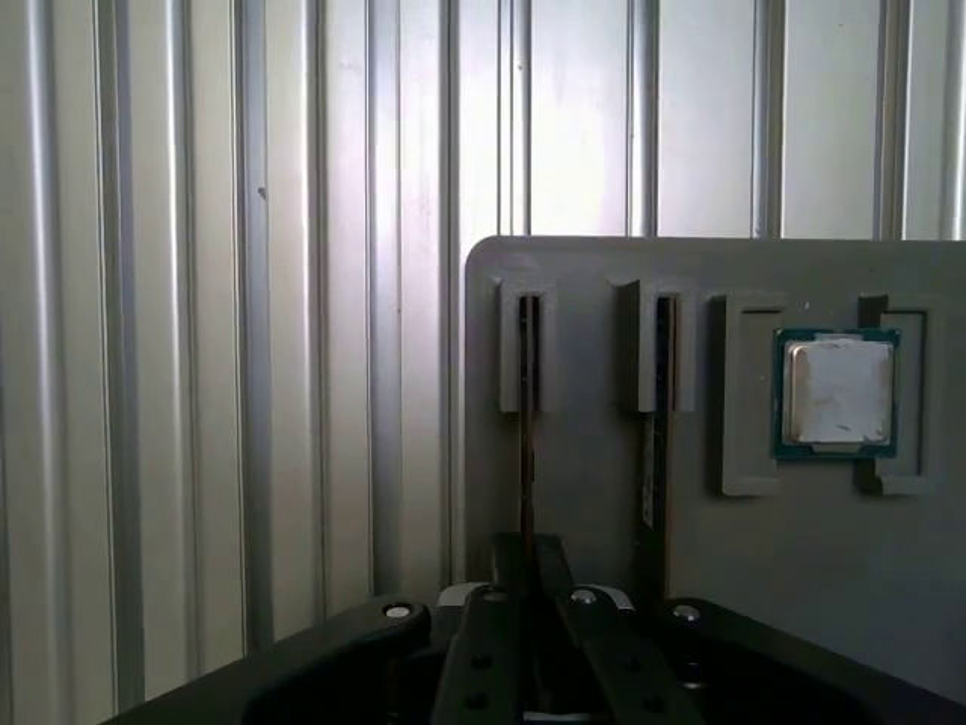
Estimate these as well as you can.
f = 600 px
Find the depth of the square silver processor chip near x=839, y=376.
I'd estimate 17 centimetres.
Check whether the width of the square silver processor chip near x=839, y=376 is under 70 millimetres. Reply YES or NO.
YES
